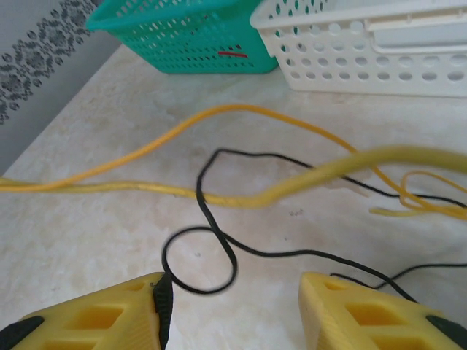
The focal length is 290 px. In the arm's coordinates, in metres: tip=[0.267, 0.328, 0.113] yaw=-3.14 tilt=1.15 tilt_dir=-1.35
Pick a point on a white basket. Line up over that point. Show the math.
White basket: pixel (367, 47)
Where the gripper would land: (310, 332)
Error right in the image ≈ 0.080 m
Error up in the image ≈ 0.165 m
Image right, in the arm's axes = (cos(yaw), sin(yaw)) = (cos(-3.14), sin(-3.14)) = (-1.000, -0.002)
Image up, in the arm's axes = (-sin(yaw), cos(yaw)) = (0.002, -1.000)
Move = error right × image right + error up × image up = 0.080 × (-1.000, -0.002) + 0.165 × (0.002, -1.000) = (-0.080, -0.165) m
Target = tip + move = (0.267, 0.328) + (-0.080, -0.165) = (0.187, 0.163) m
Distance to move = √((-0.080)² + (-0.165)²) = 0.183 m
Lined up to begin with (within 0.02 m)? 0.183 ≥ 0.02, so no
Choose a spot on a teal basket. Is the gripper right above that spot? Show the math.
Teal basket: pixel (184, 36)
Where the gripper would land: (310, 332)
Error right in the image ≈ -0.069 m
Error up in the image ≈ 0.267 m
Image right, in the arm's axes = (cos(yaw), sin(yaw)) = (cos(-3.14), sin(-3.14)) = (-1.000, -0.002)
Image up, in the arm's axes = (-sin(yaw), cos(yaw)) = (0.002, -1.000)
Move = error right × image right + error up × image up = -0.069 × (-1.000, -0.002) + 0.267 × (0.002, -1.000) = (0.070, -0.267) m
Target = tip + move = (0.267, 0.328) + (0.070, -0.267) = (0.337, 0.061) m
Distance to move = √(0.070² + (-0.267)²) = 0.276 m
Lined up (within 0.02 m)? 0.276 ≥ 0.02, so no
